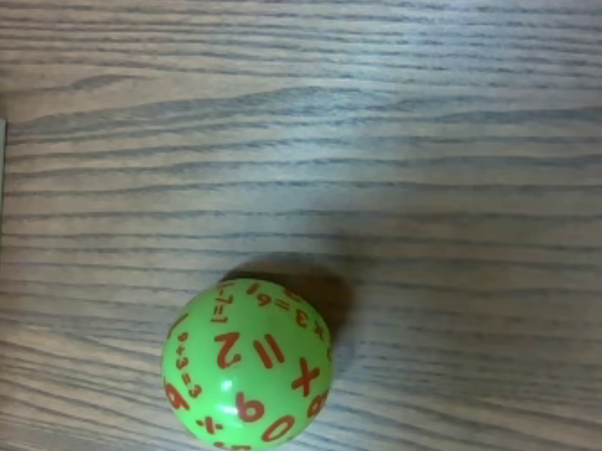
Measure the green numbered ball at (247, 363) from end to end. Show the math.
Physical span ~ 6.1 cm
Edges: (247, 279), (247, 450)
Span in the image = 450 - 279 = 171 px
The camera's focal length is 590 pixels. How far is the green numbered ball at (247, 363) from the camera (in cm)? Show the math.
Depth = focal length * physical span / span in the image = 590 * 6.1 / 171 = 21.0 cm
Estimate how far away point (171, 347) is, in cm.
21.1
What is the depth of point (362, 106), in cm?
22.2
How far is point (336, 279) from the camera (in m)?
0.244
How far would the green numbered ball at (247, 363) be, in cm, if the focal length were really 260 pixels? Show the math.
Depth = focal length * physical span / span in the image = 260 * 6.1 / 171 = 9.3 cm
